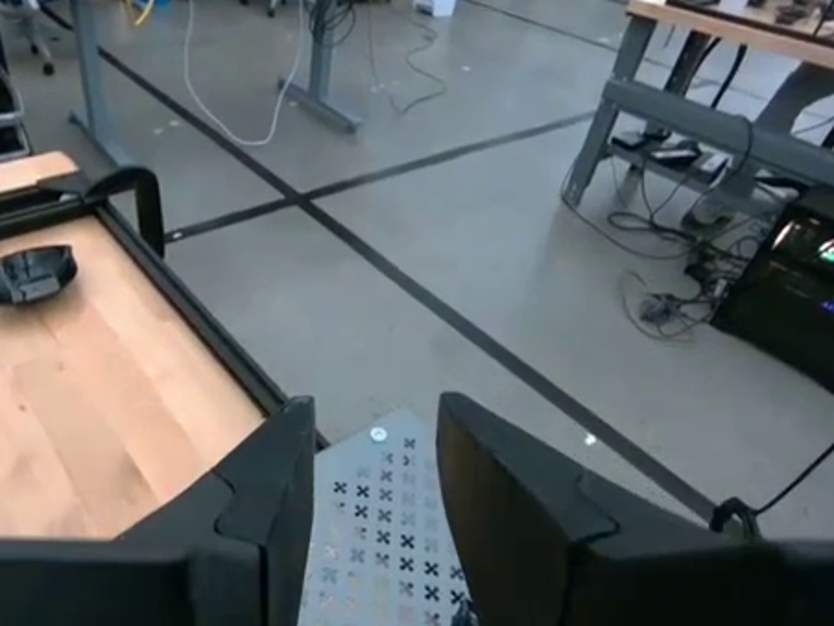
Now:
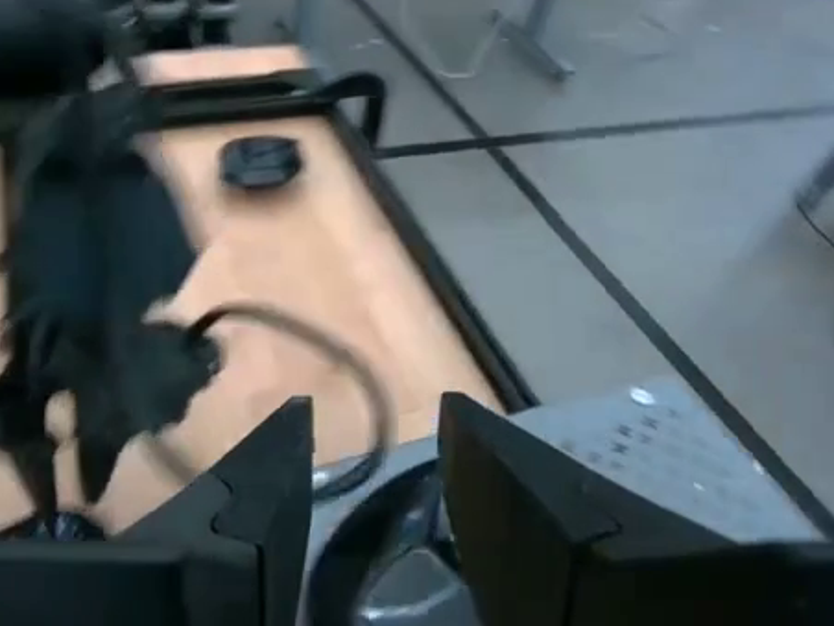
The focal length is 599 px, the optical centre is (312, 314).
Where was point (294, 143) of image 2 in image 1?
[67, 248]
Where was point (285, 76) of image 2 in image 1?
[49, 184]
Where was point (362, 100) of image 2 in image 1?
[131, 194]
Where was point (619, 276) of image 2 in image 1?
[439, 295]
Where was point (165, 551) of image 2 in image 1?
on the gripper
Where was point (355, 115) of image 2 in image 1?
[127, 209]
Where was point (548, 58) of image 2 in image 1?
[337, 113]
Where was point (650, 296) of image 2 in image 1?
[469, 307]
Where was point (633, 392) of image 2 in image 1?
[373, 431]
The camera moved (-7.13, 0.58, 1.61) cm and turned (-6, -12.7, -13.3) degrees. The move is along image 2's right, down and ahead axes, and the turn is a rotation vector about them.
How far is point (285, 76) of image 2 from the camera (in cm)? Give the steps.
Same point in image 1: (49, 184)
Lens distortion: small
Without the rotation = (49, 184) rotated by (6, 12.7, 13.3) degrees = (231, 86)
Parallax in x = 231 - 285 = -54 px
Pixels from centre = 231 - 312 = -81 px
Depth = (focal length * move right - pixels from centre * move ahead) / parallax = (599 * (-7.13) - (-81) * 1.61) / (-54) = (-4270.87 - (-130.41)) / (-54) = -4140.46 / (-54) = 76.7 cm
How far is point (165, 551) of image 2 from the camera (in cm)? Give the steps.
Same point in image 1: it moves with the camera, so can't triangulate
Depth ~ 3.5 cm
